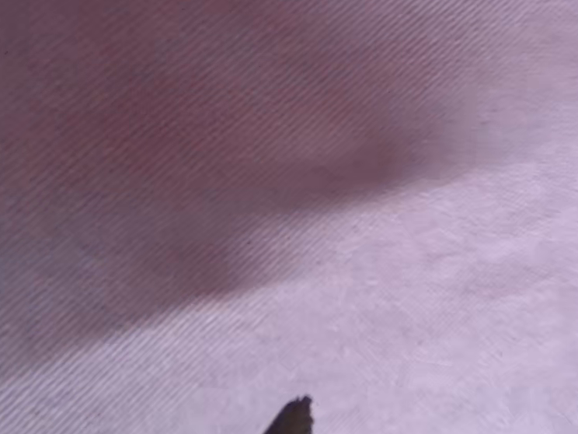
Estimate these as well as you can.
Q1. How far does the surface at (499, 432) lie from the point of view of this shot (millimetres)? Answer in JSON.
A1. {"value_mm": 160}

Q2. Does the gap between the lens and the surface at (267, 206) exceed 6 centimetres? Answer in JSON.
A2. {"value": true}

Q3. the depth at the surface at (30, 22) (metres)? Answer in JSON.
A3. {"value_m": 0.114}

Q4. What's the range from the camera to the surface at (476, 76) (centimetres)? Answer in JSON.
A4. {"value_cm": 12.4}

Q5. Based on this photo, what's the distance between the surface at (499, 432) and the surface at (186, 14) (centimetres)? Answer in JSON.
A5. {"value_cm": 13.9}

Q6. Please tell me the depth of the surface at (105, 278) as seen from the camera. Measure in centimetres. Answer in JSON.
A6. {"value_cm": 13.2}

